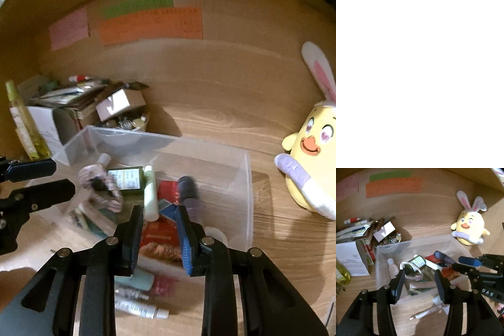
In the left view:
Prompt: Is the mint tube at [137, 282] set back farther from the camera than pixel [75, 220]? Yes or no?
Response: no

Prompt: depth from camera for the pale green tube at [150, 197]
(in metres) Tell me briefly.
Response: The distance between the lens and the pale green tube at [150, 197] is 0.198 m.

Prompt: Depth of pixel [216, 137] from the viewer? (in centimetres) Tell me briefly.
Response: Pixel [216, 137] sits 32.4 cm from the camera.

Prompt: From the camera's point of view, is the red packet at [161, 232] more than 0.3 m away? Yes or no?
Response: no

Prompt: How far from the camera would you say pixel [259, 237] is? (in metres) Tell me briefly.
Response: The camera sees pixel [259, 237] at a depth of 0.178 m.

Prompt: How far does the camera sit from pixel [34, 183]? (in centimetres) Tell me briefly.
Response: The depth of pixel [34, 183] is 14.2 cm.

